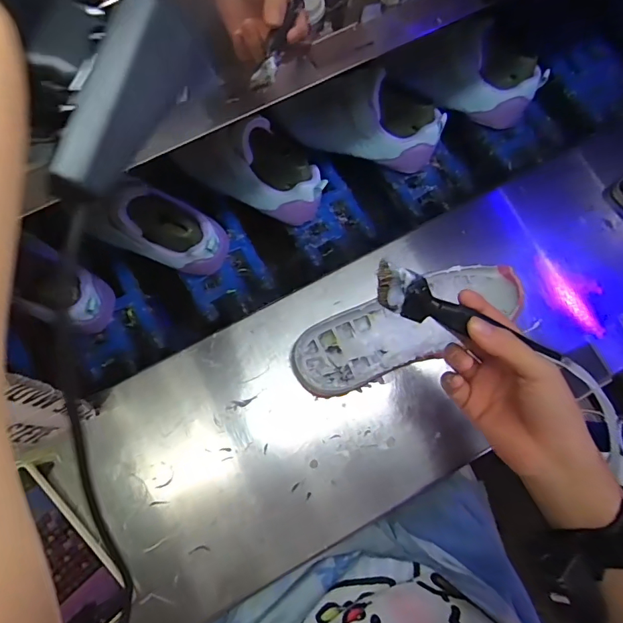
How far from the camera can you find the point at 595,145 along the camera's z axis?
0.795 metres

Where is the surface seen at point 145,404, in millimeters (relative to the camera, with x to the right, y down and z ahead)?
(-170, 95, 461)

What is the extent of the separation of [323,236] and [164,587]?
0.399m

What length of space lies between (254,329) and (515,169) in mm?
387

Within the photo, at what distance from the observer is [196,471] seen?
1.471ft

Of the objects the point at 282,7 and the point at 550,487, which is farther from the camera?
the point at 282,7

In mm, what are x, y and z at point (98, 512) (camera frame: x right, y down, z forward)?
(-206, 195, 437)

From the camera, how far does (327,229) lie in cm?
54.7

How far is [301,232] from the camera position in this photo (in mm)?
543

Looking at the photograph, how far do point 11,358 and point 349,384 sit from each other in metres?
0.377

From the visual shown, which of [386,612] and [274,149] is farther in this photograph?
[274,149]

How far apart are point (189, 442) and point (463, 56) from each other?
52.9 centimetres

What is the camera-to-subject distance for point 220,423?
0.457 meters

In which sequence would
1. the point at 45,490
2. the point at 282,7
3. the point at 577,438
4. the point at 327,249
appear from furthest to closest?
the point at 327,249
the point at 45,490
the point at 282,7
the point at 577,438

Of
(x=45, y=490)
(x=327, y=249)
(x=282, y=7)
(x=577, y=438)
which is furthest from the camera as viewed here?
(x=327, y=249)

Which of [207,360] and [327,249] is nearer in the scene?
[207,360]

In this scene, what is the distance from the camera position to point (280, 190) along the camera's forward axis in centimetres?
49.8

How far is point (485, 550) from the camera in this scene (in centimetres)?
51.5

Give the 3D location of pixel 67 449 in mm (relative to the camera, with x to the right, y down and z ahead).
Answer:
(-244, 137, 450)

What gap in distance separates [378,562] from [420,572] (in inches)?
1.71

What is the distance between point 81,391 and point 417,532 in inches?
16.35

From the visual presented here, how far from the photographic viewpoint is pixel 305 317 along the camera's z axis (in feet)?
1.577

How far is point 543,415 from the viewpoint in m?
0.303
